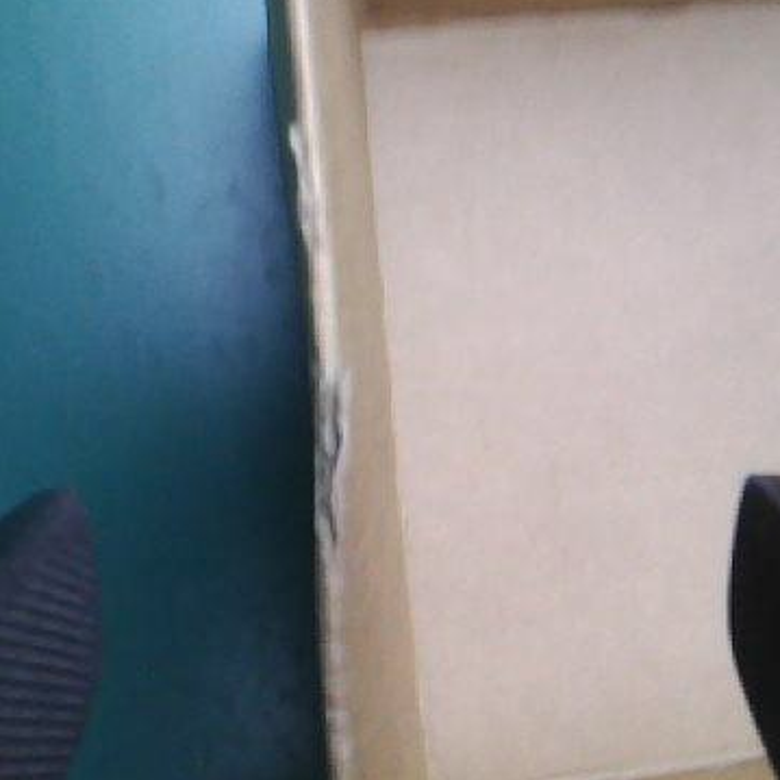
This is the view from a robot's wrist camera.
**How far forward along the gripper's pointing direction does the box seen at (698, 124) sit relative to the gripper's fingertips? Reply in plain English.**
17 centimeters.

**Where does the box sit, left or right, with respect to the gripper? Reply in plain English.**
That's right.

